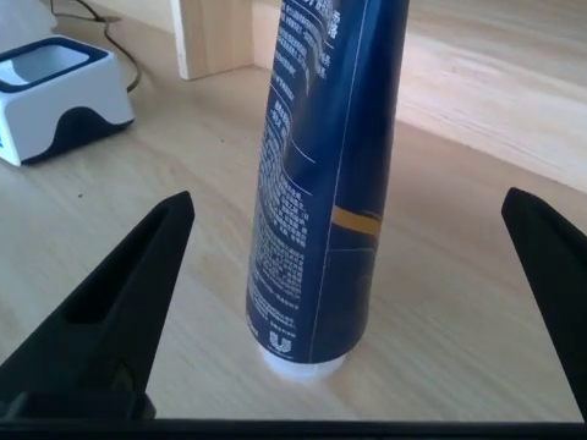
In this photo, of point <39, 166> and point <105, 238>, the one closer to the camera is point <105, 238>.
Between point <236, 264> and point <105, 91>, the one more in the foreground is point <236, 264>.
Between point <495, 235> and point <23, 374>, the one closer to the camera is point <23, 374>.
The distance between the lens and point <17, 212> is twenty-nine centimetres.
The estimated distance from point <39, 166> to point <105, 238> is twelve centimetres.
